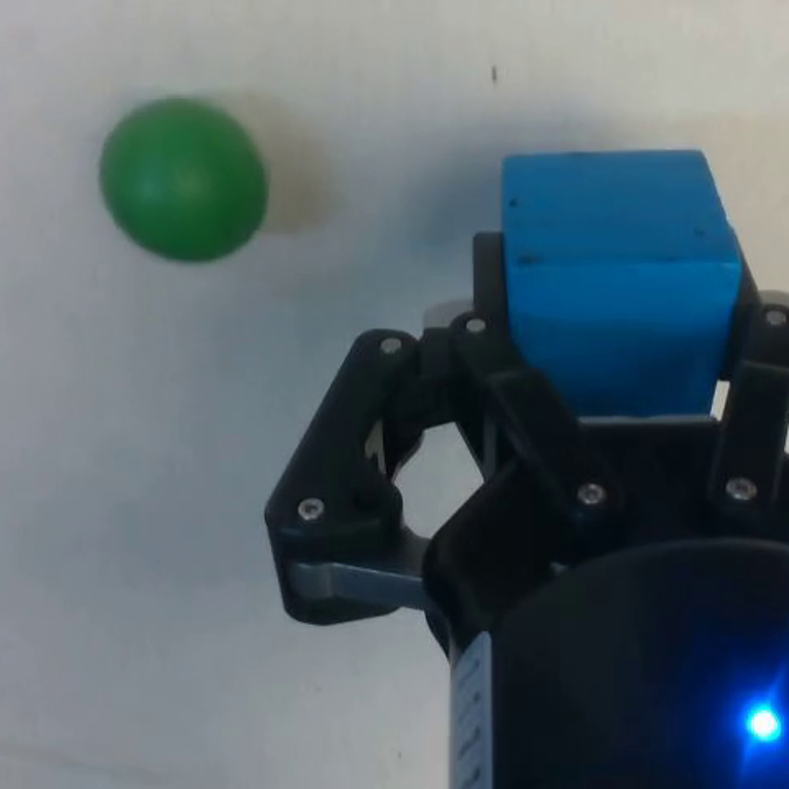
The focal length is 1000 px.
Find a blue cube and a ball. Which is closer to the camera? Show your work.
Blue cube: at (618, 272), depth ≈ 18.1 cm
Ball: at (183, 178), depth ≈ 25.7 cm
Comparison: 18.1 < 25.7
Closer: blue cube
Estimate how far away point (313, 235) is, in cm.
31.5
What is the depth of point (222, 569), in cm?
42.2
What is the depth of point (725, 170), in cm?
30.3
